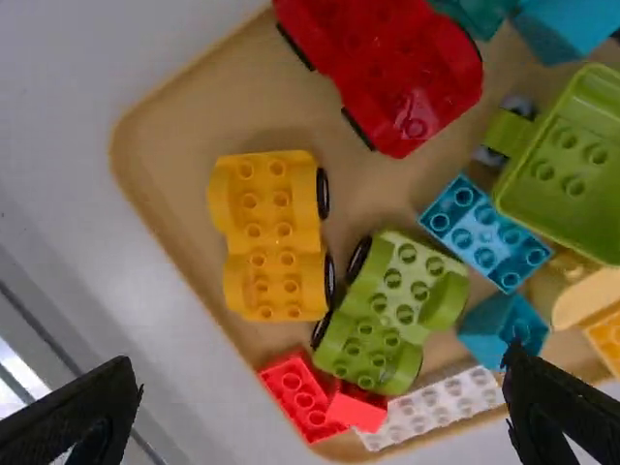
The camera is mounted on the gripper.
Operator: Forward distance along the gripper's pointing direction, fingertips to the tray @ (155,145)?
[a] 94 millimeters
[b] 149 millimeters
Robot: b
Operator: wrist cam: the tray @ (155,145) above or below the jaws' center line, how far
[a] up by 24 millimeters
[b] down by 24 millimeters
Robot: a
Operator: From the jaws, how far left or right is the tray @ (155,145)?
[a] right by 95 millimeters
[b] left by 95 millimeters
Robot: b
